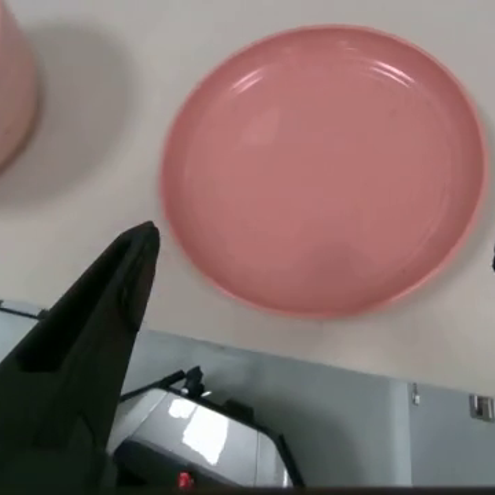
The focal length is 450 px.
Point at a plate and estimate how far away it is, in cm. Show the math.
Pixel: (323, 164)
Opposite edges: (194, 264), (454, 78)
Size in the image = sqrt((454 - 194)^2 + (264 - 78)^2) = 320 px
Physical size: about 17.0 cm
Depth = focal length * physical size / size in the image = 450 * 17.0 / 320 = 23.9 cm
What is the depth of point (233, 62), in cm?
26.5
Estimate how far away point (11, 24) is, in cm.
24.4
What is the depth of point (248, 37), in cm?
29.8
